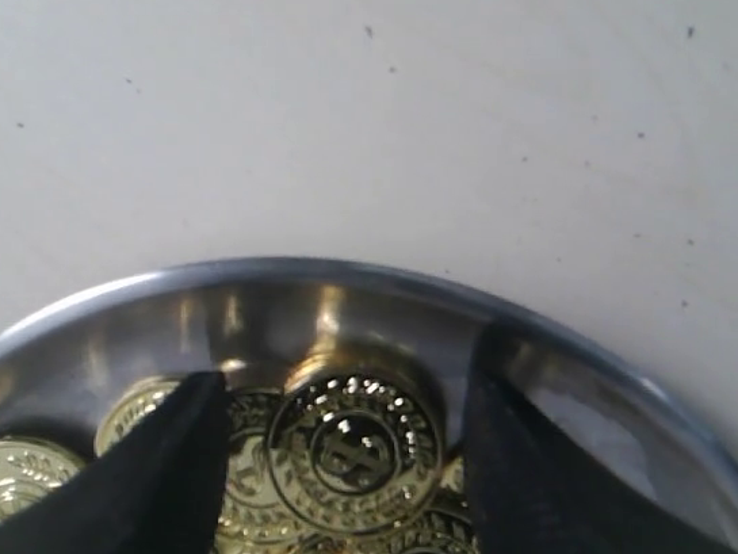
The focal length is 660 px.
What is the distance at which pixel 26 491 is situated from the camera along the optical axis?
0.134m

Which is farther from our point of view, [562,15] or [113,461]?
[562,15]

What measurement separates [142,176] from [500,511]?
0.283 ft

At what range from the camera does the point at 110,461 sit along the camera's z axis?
0.278 ft

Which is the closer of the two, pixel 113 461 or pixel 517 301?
pixel 113 461

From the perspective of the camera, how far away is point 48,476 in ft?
0.438

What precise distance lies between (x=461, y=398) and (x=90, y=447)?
0.244 feet

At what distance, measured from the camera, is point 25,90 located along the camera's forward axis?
0.408ft

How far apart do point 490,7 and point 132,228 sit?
0.257 ft

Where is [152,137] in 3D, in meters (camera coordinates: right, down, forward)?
(-0.041, -0.026, 0.125)

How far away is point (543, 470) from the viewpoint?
87mm

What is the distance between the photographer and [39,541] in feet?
0.220

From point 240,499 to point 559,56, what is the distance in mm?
103

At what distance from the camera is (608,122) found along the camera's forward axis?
11.8 cm

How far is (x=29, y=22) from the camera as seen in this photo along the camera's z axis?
12.2 cm

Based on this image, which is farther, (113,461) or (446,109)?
(446,109)

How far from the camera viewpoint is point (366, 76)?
0.392ft

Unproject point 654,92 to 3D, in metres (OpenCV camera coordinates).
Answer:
(0.049, -0.032, 0.117)

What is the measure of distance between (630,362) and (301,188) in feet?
0.228

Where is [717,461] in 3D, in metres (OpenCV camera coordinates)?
(0.063, 0.033, 0.126)

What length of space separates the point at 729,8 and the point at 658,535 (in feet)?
0.287
